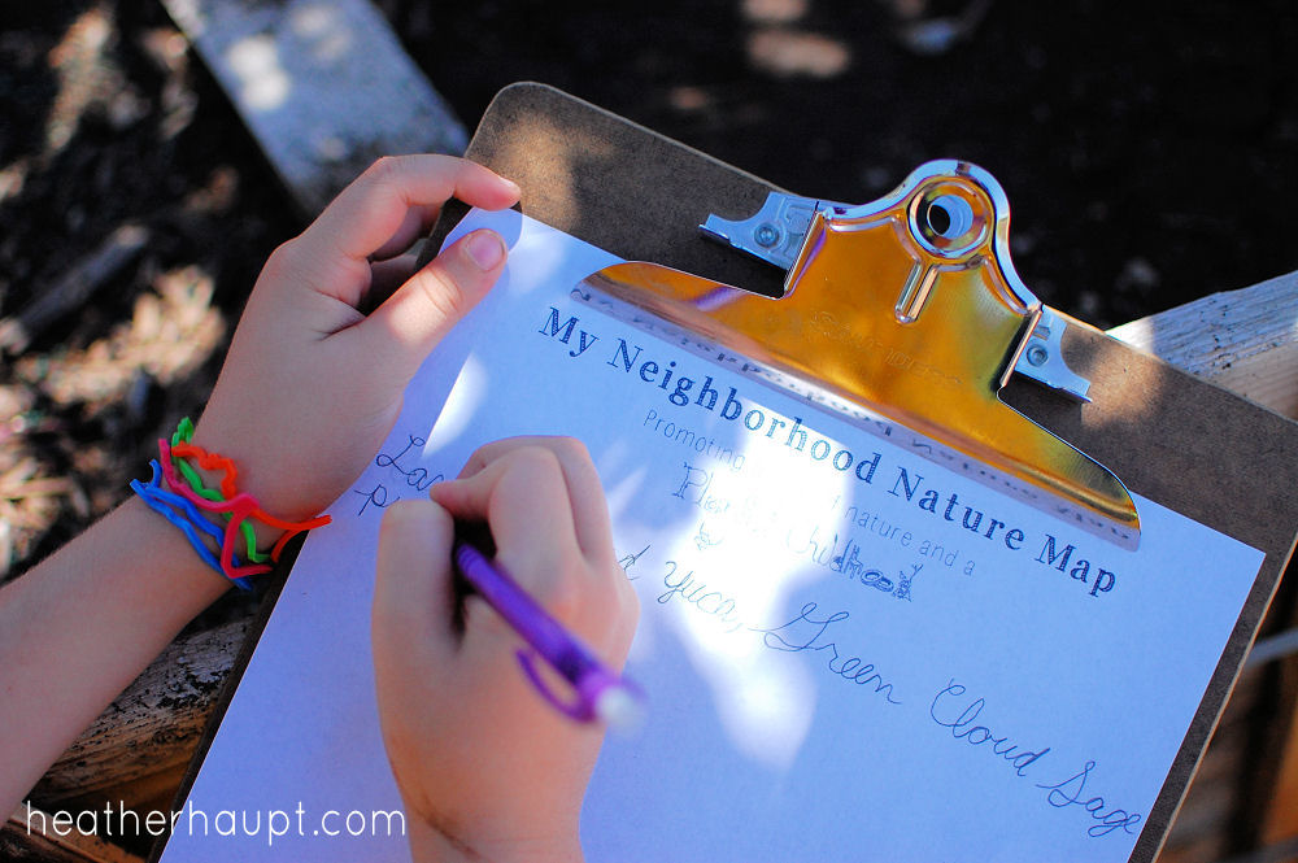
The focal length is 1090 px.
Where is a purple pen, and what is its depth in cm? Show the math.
Location: (552, 646)
Edges: (456, 543), (627, 724)
Span in the image = sqrt((627 - 456)^2 + (724 - 543)^2) = 249 px
Actual span: about 5.5 cm
Depth = focal length * actual span / span in the image = 1090 * 5.5 / 249 = 24.1 cm
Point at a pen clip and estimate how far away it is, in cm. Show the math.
Location: (548, 693)
Edges: (514, 654), (593, 720)
Span in the image = sqrt((593 - 514)^2 + (720 - 654)^2) = 103 px
Actual span: about 2.2 cm
Depth = focal length * actual span / span in the image = 1090 * 2.2 / 103 = 23.3 cm
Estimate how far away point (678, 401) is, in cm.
35.5
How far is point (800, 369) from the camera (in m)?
0.350
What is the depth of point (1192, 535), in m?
0.344
